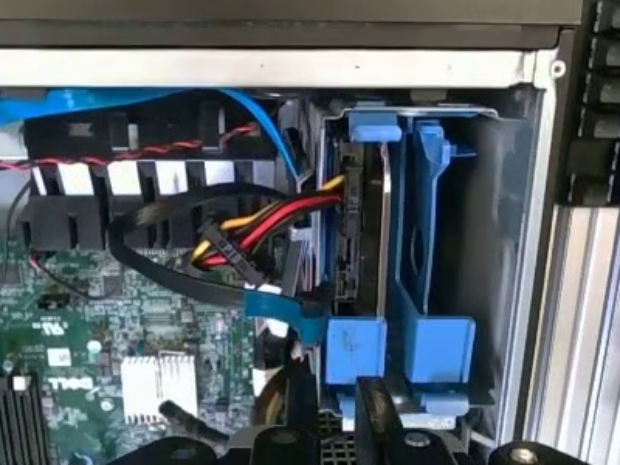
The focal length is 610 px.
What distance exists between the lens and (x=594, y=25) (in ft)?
1.09

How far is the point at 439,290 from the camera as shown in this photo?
29.6cm

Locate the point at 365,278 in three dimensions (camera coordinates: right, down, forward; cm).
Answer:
(2.0, 1.7, 22.3)

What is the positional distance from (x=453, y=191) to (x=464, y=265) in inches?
1.31

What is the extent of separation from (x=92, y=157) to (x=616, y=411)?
1.289 feet

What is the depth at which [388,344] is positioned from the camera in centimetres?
25.0

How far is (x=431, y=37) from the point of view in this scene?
0.595ft

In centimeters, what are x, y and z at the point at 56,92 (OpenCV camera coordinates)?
(-7.8, -4.3, 18.5)

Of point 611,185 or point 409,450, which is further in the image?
point 611,185

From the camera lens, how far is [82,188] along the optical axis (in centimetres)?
26.1

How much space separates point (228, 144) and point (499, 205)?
11.2 centimetres

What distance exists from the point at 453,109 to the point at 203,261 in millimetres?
96

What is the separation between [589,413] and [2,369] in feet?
1.29

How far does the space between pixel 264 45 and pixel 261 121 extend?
0.219 ft

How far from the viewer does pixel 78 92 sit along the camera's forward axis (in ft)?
0.61

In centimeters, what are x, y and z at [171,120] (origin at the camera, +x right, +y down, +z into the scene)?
(-5.7, -4.6, 24.7)

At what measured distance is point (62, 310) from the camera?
36.0 cm

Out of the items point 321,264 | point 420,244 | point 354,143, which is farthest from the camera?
point 420,244

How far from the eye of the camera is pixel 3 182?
0.34 meters

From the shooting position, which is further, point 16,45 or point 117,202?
point 117,202

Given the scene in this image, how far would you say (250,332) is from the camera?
37.4cm

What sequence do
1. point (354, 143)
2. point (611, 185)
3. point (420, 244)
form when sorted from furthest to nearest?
point (611, 185)
point (420, 244)
point (354, 143)

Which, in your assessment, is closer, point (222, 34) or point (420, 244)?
point (222, 34)
